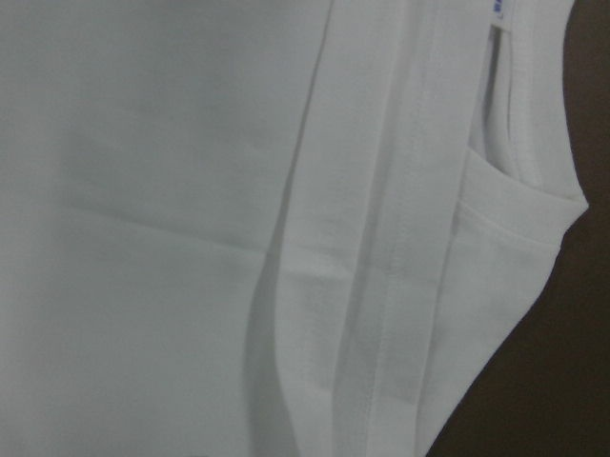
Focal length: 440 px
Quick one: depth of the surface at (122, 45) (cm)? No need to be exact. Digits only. 18
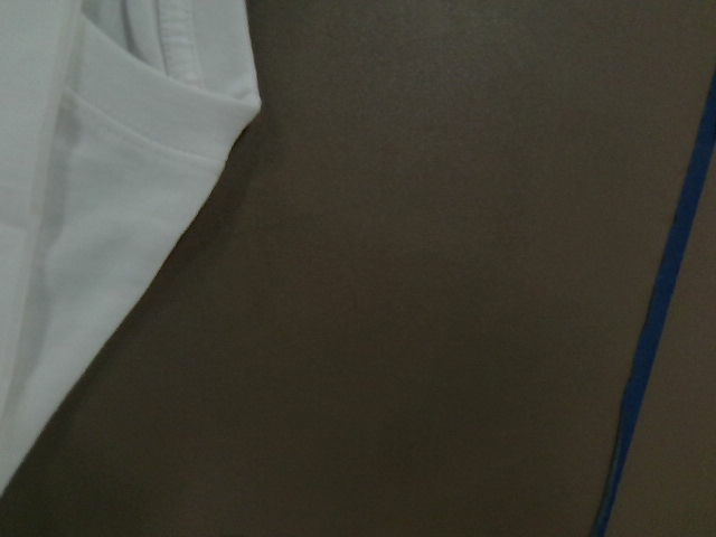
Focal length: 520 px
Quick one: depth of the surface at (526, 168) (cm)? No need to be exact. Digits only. 20
